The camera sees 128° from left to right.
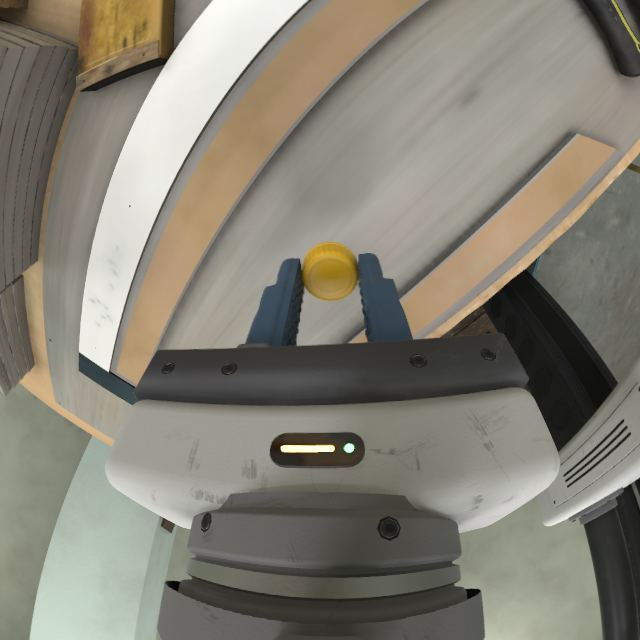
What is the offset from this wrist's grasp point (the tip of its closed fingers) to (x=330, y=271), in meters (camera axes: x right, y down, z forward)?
(0.000, 0.002, -0.012)

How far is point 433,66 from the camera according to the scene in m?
0.127

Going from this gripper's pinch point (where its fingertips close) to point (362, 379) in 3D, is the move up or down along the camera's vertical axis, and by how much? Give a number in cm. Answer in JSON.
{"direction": "down", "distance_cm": 4.2}

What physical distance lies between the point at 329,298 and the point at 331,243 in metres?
0.030

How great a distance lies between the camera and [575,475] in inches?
8.04

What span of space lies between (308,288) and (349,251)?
30mm

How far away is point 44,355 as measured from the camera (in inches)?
13.43

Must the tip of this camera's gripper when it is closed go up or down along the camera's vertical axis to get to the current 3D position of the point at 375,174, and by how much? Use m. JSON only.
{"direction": "up", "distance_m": 0.074}

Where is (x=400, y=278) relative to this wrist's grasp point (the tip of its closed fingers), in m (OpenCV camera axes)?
(0.061, -0.007, 0.071)

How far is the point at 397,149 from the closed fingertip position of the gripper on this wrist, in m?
0.101

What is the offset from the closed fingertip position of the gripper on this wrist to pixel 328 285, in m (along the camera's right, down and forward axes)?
(-0.001, 0.009, -0.007)

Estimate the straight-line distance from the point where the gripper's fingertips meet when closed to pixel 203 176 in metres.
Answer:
0.117

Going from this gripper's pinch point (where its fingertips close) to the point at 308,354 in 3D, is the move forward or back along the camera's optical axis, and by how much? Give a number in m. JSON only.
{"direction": "back", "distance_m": 0.085}

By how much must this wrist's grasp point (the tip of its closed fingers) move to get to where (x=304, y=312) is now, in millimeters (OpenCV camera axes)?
(-20, 21, 97)

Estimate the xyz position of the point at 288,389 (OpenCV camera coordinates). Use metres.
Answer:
(-0.008, 0.017, 0.068)

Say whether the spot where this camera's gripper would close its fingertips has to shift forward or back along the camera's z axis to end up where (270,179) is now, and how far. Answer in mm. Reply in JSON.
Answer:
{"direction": "forward", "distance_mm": 24}

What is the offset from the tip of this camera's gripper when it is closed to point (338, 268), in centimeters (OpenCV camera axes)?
(0.4, 0.1, -1.3)

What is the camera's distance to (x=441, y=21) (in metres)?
0.103

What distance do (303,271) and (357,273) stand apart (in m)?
0.029

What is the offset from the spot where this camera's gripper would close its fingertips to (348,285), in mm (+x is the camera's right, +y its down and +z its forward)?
(9, 9, -7)
